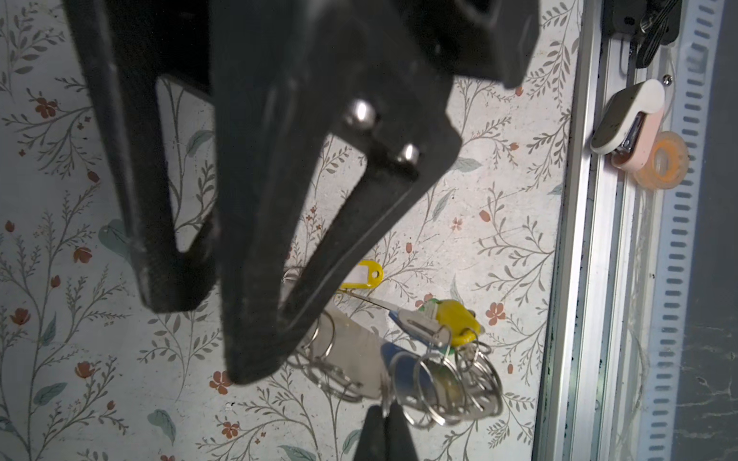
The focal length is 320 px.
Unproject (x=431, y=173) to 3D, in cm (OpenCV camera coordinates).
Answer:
(1.8, -1.5, 9.1)

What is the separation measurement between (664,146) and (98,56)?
378 mm

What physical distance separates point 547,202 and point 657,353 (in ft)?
0.591

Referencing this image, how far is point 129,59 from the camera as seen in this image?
75 mm

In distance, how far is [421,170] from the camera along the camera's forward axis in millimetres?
87

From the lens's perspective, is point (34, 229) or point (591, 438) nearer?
point (34, 229)

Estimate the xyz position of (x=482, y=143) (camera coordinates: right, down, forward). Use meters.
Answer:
(0.097, -0.069, 0.272)

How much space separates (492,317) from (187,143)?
0.276 meters

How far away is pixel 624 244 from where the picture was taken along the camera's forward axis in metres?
0.289

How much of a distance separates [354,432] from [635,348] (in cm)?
27.1

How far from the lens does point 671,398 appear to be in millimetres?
296

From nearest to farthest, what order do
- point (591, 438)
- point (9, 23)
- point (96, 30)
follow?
point (96, 30) → point (9, 23) → point (591, 438)

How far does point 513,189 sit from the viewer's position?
276 millimetres

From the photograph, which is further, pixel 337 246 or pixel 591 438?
pixel 591 438

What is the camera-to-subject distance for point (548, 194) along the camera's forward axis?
27.9 centimetres

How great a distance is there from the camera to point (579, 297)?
0.288 metres

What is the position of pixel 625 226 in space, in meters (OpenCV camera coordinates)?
(0.239, -0.004, 0.288)

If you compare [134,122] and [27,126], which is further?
[27,126]

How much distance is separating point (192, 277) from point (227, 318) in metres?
0.042

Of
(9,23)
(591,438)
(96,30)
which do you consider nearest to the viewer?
(96,30)

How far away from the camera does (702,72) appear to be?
0.293 m

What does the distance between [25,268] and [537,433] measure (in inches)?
16.73

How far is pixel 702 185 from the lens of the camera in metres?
0.295
